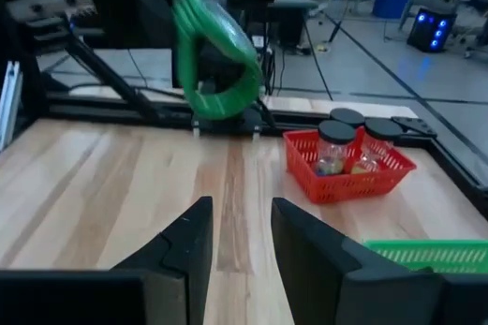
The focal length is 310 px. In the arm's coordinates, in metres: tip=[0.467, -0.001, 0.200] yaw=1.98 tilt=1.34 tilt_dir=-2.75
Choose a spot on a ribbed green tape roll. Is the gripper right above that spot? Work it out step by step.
Ribbed green tape roll: at (201, 19)
Going straight down, the gripper lands: below the picture
Error right in the picture: about -0.019 m
Error up in the picture: about 0.070 m
Picture right, in the arm's axes = (cos(yaw), sin(yaw)) = (cos(1.98), sin(1.98)) = (-0.398, 0.917)
Picture up, in the arm's axes = (-sin(yaw), cos(yaw)) = (-0.917, -0.398)
Move = error right * picture right + error up * picture up = -0.019 * (-0.398, 0.917) + 0.070 * (-0.917, -0.398) = (-0.057, -0.045) m
Goal = tip + move = (0.467, -0.001) + (-0.057, -0.045) = (0.410, -0.046) m
Distance to move = sqrt((-0.057)^2 + (-0.045)^2) = 0.073 m
Lined up (within 0.02 m)? 0.073 >= 0.02, so no
